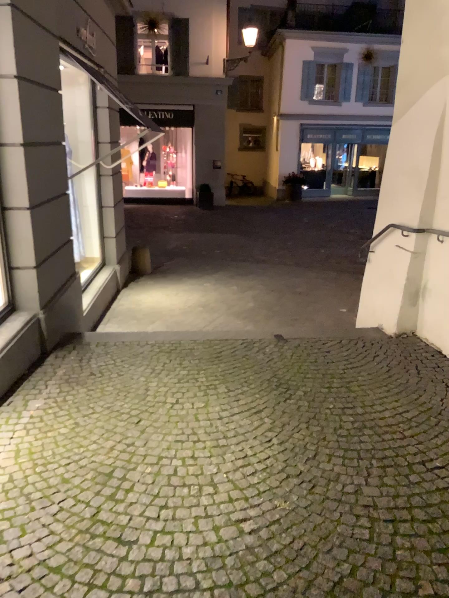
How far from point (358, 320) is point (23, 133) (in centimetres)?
307

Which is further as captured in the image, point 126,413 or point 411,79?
point 411,79

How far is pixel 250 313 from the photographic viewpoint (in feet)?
15.0

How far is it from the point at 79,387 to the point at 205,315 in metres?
1.69

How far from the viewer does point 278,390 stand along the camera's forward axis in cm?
305

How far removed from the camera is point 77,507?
74.8 inches

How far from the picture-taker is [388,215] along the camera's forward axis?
160 inches

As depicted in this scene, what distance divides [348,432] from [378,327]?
6.36 feet

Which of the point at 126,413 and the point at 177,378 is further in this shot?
the point at 177,378

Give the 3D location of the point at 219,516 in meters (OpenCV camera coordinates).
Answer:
(-0.01, 0.85, 1.89)

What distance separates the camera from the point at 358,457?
232 centimetres

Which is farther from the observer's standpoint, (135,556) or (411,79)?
(411,79)

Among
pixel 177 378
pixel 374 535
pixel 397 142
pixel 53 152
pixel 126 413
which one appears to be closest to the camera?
pixel 374 535

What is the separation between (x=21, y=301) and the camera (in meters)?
3.42

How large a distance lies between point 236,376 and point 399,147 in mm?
2282

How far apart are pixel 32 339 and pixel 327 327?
2375 mm

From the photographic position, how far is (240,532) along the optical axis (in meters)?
1.81

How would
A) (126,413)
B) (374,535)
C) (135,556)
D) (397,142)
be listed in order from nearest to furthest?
(135,556), (374,535), (126,413), (397,142)

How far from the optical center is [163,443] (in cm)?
239

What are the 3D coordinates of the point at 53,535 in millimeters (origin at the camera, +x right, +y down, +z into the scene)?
(-598, 855, 1750)

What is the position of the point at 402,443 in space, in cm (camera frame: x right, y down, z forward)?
(87, 74, 243)

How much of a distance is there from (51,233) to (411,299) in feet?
9.29

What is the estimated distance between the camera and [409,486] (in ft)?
6.92
